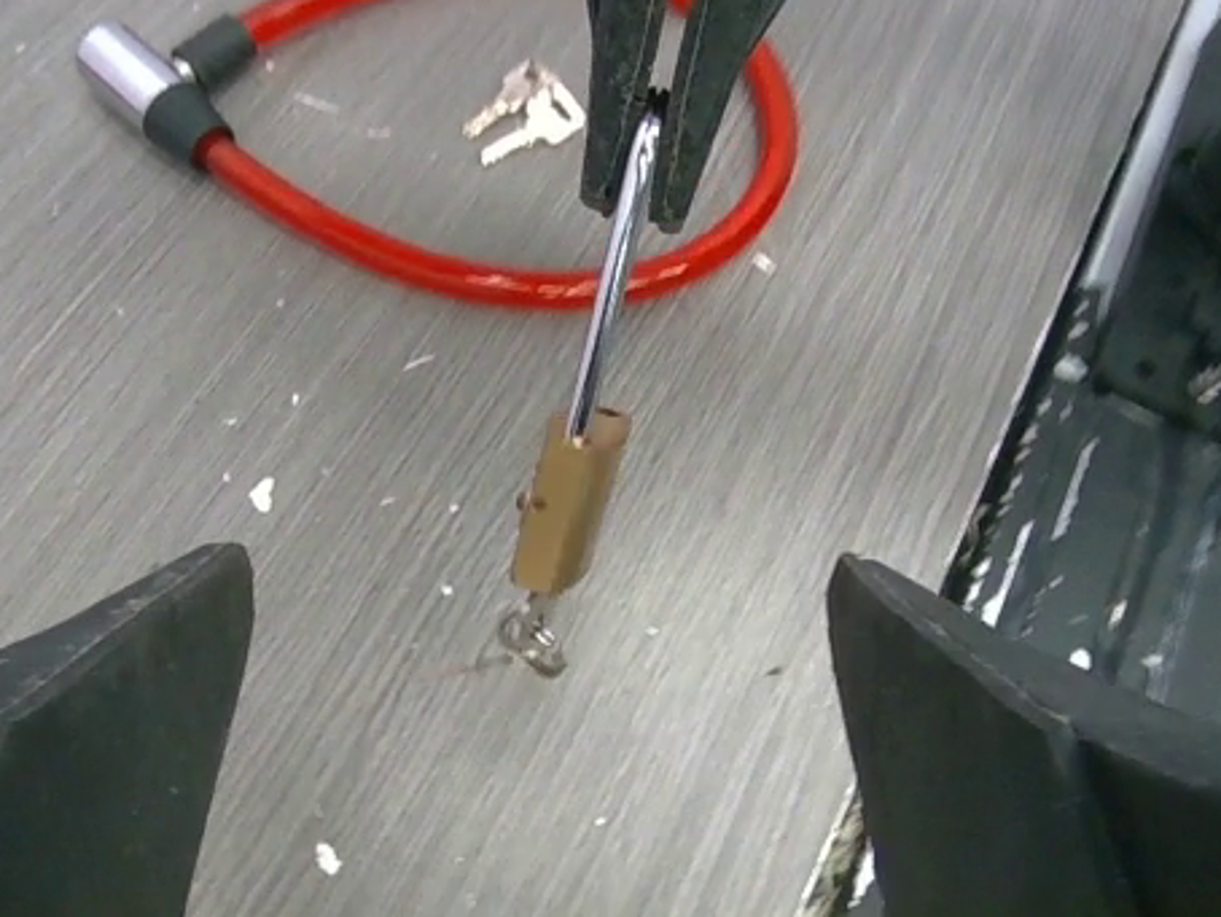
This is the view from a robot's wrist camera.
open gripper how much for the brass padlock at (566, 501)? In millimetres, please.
Approximately 12 millimetres.
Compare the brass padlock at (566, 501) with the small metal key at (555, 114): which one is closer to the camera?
It's the brass padlock.
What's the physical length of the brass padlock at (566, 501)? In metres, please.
It comes to about 0.029 metres.
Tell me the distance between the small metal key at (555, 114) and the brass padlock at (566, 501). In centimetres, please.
They're about 25.6 centimetres apart.
